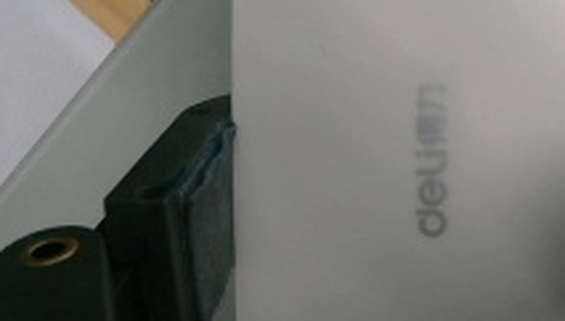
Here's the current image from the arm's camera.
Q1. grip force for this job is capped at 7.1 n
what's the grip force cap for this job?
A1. the grip force is capped at 7.1 n.

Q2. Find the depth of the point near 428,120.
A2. Estimated at 8.6 centimetres.

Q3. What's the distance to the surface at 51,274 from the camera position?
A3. Its depth is about 6.8 centimetres.

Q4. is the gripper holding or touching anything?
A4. its padded jaw looks to be right up against a pale, smooth-faced thing marked "deli", though it's hard to tell if it's actually gripping it.

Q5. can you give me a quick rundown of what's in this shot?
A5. it's a dim close-up with a big pale, smooth surface filling the right side. a dark gripper part with a brass-coloured ringed hole sits at the lower left. behind it there's a greyish-green surface, with bits of white and wood-brown in the top left corner.

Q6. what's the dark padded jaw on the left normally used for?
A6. gripping and holding things

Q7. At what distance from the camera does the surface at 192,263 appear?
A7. 7.5 centimetres, roughly.

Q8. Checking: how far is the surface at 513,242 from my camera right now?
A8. Looks like 8.5 centimetres.

